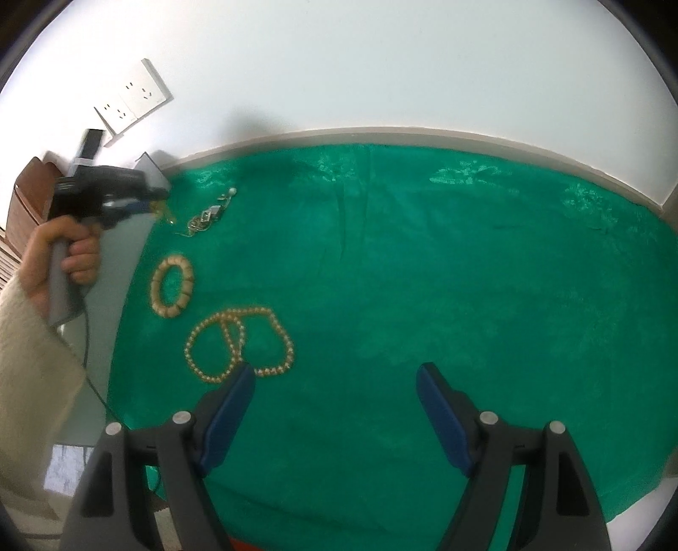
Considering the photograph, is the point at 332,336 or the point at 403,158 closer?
the point at 332,336

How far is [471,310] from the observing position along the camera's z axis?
0.721ft

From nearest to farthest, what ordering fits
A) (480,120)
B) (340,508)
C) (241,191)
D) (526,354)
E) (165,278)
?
(340,508) → (526,354) → (480,120) → (165,278) → (241,191)

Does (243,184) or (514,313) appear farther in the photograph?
(243,184)

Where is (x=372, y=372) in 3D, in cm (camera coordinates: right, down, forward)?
(3.2, 6.9, 21.6)

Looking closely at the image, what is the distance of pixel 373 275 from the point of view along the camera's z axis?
0.252 meters

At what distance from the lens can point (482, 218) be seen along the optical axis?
253 millimetres

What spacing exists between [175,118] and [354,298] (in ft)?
1.276

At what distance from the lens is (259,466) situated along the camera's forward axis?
7.71 inches

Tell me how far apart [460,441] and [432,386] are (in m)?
0.030

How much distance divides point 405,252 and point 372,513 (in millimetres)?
252

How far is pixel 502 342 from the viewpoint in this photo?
7.95 inches

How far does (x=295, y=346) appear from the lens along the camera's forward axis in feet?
0.780

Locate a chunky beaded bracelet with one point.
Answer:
(172, 285)

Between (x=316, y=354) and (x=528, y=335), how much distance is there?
0.675 feet

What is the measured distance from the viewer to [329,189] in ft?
1.005

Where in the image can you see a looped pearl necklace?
[240,345]

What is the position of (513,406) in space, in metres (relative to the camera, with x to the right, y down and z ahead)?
(0.160, 0.102, 0.177)

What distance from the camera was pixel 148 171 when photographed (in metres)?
0.339
